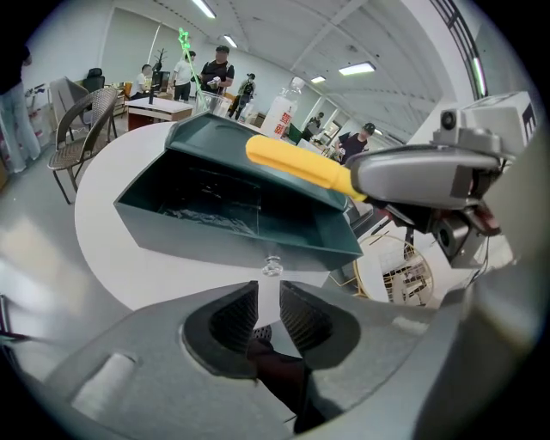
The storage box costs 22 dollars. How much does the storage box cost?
The storage box costs 22 dollars.
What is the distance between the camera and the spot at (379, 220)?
around 35.8 inches
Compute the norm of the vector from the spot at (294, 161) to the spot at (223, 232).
around 2.6 inches
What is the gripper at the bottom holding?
The gripper at the bottom does not appear to be holding anything.
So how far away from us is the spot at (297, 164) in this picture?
around 3.2 inches
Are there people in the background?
Yes, several people
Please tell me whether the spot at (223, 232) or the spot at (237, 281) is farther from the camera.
the spot at (237, 281)
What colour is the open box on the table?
Dark green
